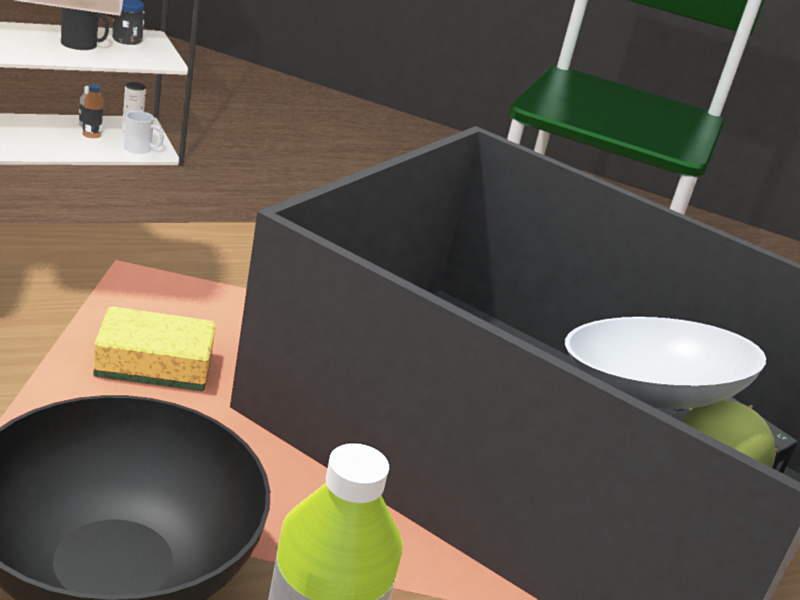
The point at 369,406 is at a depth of 75.1 cm.
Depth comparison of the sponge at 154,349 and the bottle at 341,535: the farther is the sponge.
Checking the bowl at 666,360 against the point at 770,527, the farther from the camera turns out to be the bowl at 666,360.
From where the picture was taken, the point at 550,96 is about 245.3 cm away.
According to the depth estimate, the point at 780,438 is 80.5 cm from the camera.
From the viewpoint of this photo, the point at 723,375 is 74.7 cm away.
